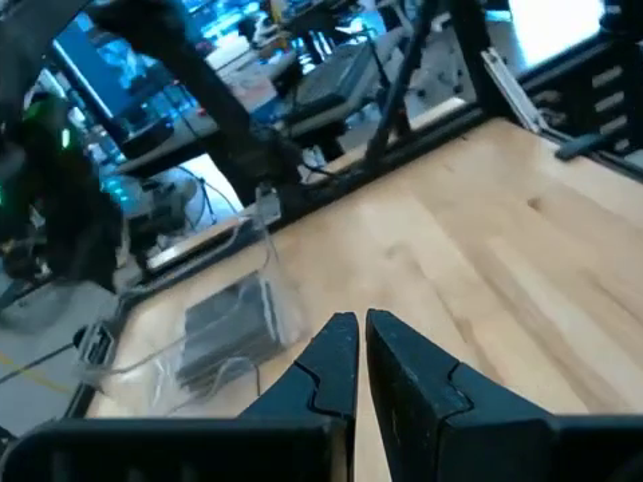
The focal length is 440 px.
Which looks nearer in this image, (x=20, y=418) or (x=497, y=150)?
(x=497, y=150)

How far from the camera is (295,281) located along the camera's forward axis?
591 mm

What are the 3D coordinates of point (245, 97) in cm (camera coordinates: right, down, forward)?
(-16.5, -31.3, 94.5)

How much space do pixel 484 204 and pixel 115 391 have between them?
18.52 inches

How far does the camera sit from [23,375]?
2806mm

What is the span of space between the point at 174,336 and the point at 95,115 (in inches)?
30.39

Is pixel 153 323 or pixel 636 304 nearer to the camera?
pixel 636 304

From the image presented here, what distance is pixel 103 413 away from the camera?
548mm

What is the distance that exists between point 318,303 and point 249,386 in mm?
126

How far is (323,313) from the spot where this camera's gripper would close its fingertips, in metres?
0.401

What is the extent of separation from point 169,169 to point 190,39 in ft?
2.228

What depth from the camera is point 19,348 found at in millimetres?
3192

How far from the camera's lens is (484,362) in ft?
1.164

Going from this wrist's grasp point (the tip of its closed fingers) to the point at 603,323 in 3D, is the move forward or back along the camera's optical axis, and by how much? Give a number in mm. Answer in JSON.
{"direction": "forward", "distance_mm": 224}

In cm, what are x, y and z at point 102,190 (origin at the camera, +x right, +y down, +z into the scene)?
(-20.4, -4.7, 40.0)

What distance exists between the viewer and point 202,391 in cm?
48.4

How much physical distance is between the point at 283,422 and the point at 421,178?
64.9cm

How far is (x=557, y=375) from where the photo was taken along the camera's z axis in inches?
12.47

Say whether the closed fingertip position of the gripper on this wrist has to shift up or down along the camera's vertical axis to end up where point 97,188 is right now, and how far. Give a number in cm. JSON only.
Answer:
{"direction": "up", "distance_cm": 6.9}

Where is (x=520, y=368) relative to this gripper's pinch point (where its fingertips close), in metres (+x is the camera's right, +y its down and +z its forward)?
(0.145, 0.079, 0.225)

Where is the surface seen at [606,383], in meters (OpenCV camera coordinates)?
(0.195, 0.098, 0.296)

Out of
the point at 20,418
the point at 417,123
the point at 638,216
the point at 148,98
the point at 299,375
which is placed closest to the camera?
the point at 299,375

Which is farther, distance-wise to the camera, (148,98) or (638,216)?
(148,98)

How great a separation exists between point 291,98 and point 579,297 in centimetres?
85.2

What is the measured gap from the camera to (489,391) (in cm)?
6.5

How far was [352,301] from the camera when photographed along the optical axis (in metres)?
0.499

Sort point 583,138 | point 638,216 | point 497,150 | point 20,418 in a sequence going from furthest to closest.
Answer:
point 20,418, point 497,150, point 583,138, point 638,216
